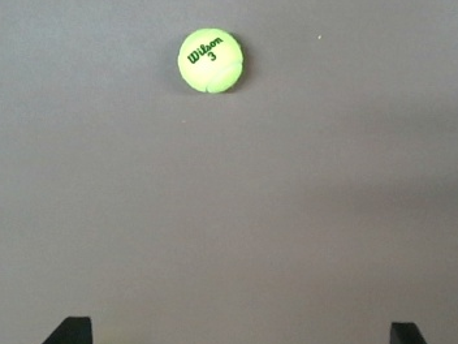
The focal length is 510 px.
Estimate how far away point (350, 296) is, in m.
0.624
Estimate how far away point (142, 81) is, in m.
0.582
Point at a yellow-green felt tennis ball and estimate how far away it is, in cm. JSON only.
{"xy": [211, 60], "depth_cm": 51.5}
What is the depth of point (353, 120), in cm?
58.5
